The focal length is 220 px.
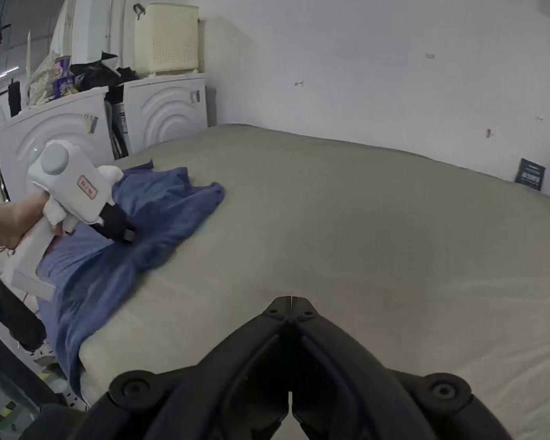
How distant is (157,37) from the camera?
88.3 centimetres

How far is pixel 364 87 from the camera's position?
0.86m

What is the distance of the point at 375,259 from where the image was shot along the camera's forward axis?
1.072ft

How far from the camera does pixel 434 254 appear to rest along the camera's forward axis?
0.32m

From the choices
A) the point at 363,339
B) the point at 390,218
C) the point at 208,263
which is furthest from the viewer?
the point at 390,218

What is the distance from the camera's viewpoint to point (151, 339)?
224mm

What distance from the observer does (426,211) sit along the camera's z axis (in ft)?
1.43

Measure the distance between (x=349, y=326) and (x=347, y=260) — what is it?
0.378ft

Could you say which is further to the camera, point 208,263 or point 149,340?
point 208,263

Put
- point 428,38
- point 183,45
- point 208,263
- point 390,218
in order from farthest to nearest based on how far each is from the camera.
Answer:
point 183,45
point 428,38
point 390,218
point 208,263

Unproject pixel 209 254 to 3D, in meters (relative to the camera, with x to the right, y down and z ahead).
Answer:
(-0.105, 0.057, 0.351)

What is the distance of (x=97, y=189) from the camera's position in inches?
10.00

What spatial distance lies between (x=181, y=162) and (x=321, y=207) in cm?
52.1

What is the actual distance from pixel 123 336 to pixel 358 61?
1203mm

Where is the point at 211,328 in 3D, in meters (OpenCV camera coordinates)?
(-0.078, 0.130, 0.243)

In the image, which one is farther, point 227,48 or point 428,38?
point 227,48

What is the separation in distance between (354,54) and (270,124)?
24.13 inches

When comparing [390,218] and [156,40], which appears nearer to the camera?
[390,218]

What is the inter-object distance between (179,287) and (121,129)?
1016 millimetres

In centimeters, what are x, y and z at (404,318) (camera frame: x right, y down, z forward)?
(15.8, 12.8, 23.3)

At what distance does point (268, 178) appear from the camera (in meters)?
0.60

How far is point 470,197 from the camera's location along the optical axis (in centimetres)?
49.1

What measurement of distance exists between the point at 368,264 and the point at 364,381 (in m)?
0.29
